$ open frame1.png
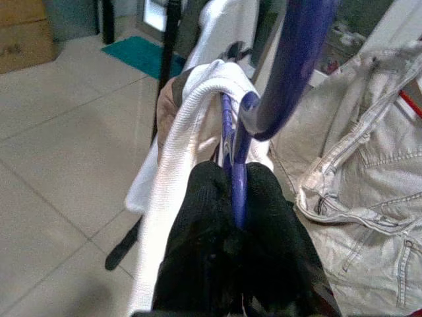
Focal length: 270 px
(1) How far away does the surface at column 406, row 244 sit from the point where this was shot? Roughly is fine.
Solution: ~15in
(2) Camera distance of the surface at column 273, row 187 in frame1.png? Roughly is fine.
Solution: ~3in
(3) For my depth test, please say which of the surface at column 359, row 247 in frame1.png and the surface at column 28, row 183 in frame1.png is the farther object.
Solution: The surface at column 28, row 183 in frame1.png
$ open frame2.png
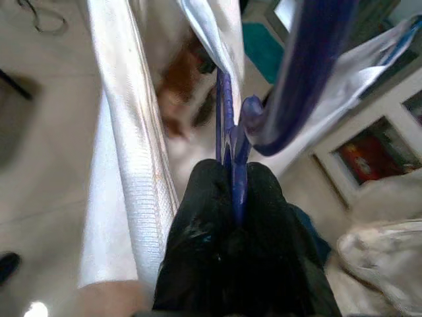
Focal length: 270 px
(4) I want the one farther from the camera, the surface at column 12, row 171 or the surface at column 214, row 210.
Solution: The surface at column 12, row 171
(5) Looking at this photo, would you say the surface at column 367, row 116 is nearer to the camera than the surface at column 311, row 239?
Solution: No
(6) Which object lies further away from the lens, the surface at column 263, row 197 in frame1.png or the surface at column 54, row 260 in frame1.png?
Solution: The surface at column 54, row 260 in frame1.png
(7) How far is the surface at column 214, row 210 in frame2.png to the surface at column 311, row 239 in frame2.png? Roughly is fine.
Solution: ~1in
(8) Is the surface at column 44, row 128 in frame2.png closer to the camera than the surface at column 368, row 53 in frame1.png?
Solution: No
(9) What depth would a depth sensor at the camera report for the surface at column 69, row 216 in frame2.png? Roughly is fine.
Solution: ~34in
